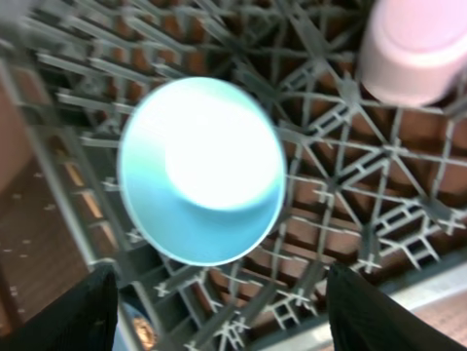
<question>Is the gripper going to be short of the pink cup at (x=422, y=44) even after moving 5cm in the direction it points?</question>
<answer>Yes</answer>
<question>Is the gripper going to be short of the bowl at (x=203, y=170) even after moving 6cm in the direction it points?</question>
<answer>Yes</answer>
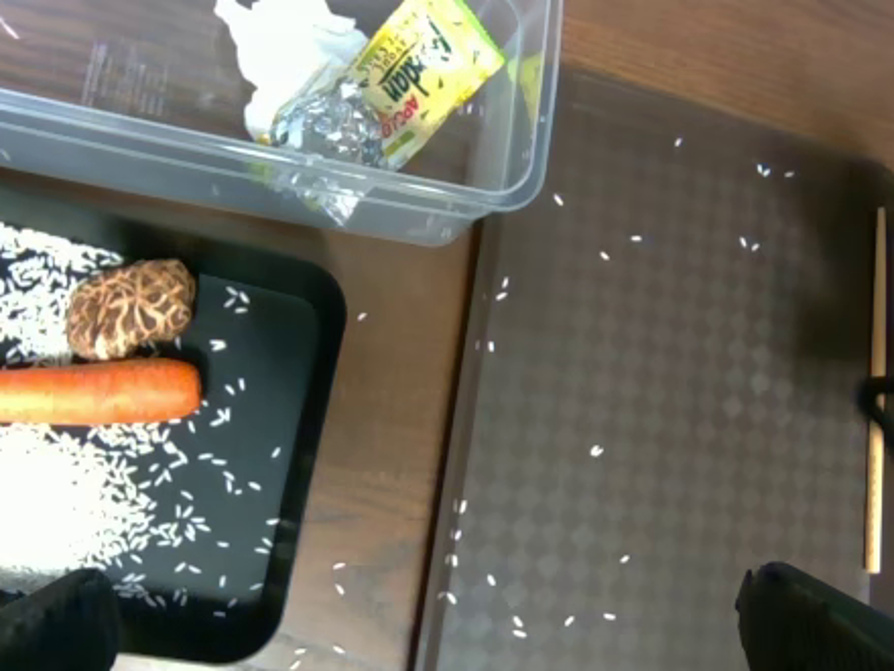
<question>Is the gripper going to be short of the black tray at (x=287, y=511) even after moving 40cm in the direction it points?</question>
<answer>No</answer>
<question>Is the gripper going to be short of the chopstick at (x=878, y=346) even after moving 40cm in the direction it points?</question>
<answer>No</answer>
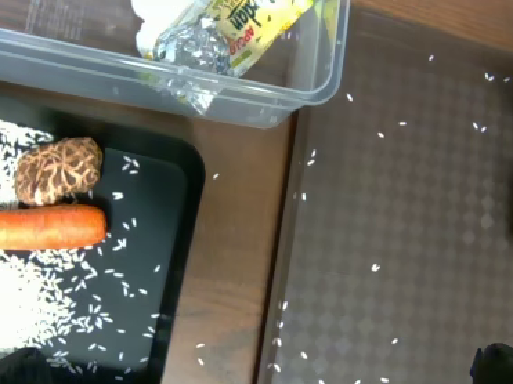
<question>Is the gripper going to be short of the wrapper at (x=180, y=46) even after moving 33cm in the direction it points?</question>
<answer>No</answer>
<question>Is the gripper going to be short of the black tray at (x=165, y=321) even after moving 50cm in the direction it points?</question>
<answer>No</answer>
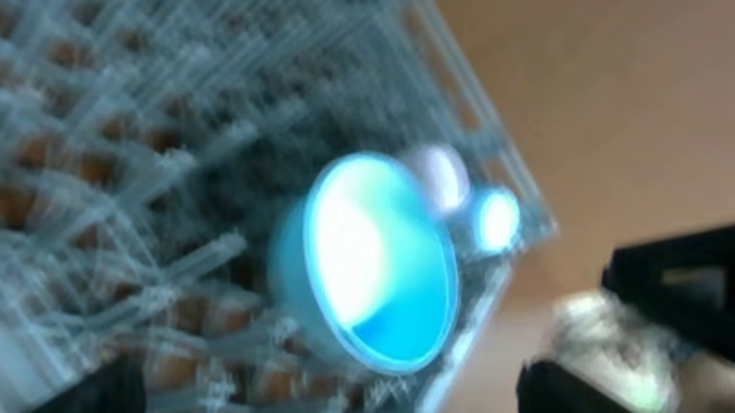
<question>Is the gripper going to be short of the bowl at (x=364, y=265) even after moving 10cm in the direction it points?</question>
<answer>Yes</answer>
